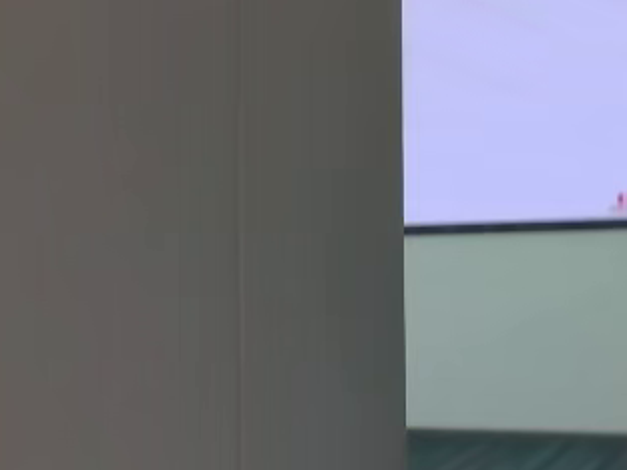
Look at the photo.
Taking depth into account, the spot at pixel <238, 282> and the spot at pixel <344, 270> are 0.19 m apart.
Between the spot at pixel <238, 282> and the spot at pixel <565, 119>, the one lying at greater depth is the spot at pixel <565, 119>.
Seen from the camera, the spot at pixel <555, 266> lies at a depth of 4.28 m.
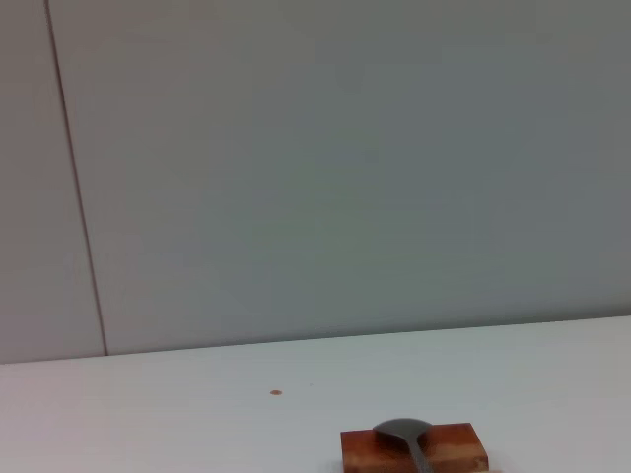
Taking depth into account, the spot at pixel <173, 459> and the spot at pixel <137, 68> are 0.25 m apart.
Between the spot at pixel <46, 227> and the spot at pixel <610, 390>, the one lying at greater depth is the spot at pixel <46, 227>.
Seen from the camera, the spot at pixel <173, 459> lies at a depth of 0.31 m.
